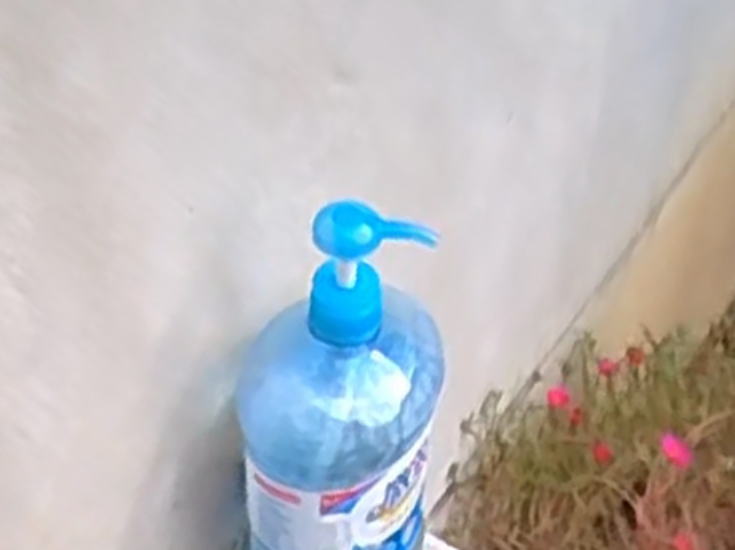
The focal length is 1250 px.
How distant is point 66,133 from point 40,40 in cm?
4.3

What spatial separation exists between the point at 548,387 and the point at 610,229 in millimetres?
160

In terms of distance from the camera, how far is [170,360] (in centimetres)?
60.7

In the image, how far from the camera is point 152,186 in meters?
0.544

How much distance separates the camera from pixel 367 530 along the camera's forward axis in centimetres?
65.2

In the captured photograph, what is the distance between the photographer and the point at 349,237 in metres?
0.560

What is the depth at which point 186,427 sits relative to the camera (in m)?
0.642

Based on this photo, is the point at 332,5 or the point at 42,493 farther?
the point at 332,5

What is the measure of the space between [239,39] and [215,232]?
9.7 centimetres

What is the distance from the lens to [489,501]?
109.7 cm

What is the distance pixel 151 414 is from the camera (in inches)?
24.10

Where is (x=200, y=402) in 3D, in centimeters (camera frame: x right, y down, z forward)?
(-8.6, 6.6, 64.3)

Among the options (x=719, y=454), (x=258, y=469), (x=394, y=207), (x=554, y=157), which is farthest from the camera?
(x=719, y=454)

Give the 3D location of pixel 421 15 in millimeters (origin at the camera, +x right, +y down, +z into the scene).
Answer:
(31, -148, 707)

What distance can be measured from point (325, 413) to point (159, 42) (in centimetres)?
19.4

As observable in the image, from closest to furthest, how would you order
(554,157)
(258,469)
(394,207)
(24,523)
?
(24,523), (258,469), (394,207), (554,157)

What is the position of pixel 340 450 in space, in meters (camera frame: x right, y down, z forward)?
(-0.013, 0.084, 0.597)

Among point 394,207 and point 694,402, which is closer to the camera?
point 394,207

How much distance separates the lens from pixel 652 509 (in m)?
1.066

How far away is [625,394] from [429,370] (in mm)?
614

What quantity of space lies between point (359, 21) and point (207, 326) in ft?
0.582

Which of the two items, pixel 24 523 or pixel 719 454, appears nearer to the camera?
pixel 24 523

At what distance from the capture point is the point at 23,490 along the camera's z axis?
0.546m
